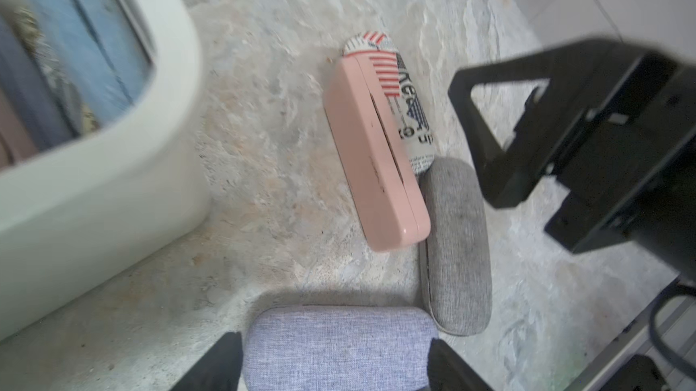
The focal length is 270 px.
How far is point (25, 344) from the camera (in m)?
0.186
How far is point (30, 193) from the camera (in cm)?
6.5
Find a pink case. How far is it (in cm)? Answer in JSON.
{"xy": [389, 203], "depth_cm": 21.1}
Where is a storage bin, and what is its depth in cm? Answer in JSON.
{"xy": [68, 216], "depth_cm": 7.3}
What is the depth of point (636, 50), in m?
0.103
